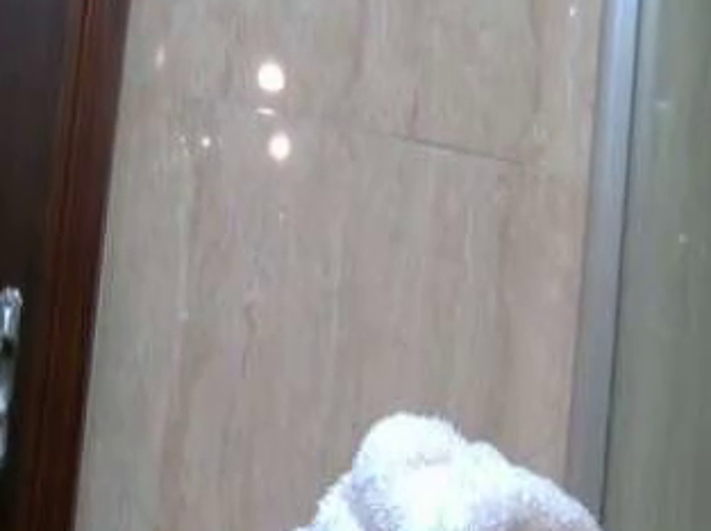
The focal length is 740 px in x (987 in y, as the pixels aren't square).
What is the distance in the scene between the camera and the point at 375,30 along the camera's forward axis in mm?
833

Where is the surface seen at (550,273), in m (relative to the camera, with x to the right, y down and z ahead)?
(0.223, 0.007, 0.824)

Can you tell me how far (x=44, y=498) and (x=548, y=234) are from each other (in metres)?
0.57

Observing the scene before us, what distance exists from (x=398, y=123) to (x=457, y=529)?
652 mm

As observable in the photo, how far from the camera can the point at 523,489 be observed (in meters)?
0.20

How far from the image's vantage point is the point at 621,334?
0.78 m

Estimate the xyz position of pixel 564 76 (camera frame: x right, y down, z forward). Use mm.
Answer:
(242, -163, 849)

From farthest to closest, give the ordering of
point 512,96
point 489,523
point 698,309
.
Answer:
point 512,96 → point 698,309 → point 489,523

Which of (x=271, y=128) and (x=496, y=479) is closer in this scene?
(x=496, y=479)

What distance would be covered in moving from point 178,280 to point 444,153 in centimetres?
30.7

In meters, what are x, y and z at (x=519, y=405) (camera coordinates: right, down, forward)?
(0.184, 0.117, 0.804)

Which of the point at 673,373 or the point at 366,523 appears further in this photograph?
the point at 673,373

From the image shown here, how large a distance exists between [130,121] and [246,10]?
153mm

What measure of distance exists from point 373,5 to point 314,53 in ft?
0.26

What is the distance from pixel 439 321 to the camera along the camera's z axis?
0.81 m

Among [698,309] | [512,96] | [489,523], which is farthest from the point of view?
[512,96]

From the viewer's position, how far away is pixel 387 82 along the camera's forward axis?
0.83m

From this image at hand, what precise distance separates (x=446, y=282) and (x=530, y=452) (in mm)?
171

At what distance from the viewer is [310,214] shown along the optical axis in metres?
0.81

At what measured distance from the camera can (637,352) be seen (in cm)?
77.1

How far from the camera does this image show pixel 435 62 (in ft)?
2.74

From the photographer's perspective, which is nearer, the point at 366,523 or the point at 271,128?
the point at 366,523

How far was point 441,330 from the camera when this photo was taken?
2.640 feet
